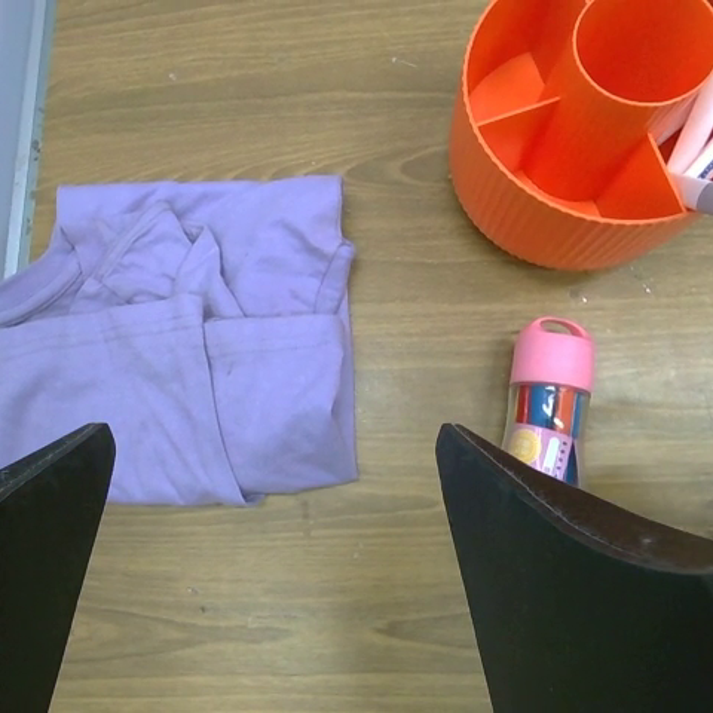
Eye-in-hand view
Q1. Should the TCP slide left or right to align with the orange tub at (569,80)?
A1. Right

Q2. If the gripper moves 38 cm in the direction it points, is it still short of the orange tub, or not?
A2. No

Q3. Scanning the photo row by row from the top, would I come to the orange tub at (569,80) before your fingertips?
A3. Yes

